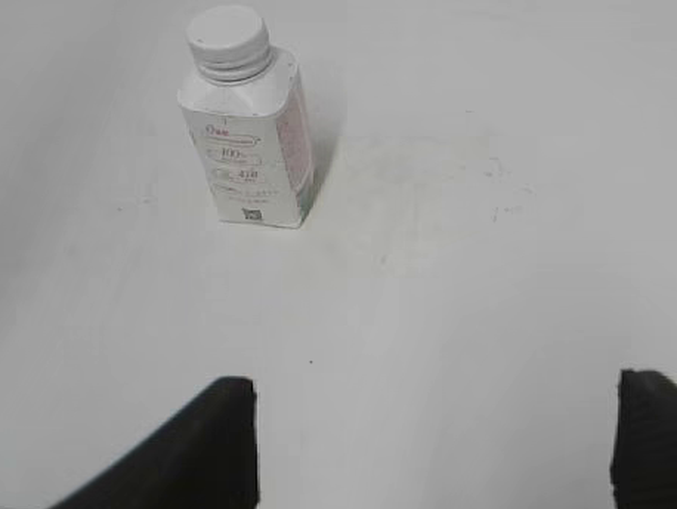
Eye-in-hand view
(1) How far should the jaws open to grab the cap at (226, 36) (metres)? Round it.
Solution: 0.04
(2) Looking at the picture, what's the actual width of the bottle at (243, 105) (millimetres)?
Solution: 62
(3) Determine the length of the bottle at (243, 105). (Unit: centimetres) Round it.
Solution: 13
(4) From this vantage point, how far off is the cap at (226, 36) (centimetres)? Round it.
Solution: 36
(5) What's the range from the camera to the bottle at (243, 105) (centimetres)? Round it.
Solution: 37
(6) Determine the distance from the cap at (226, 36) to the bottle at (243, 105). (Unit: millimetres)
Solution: 34
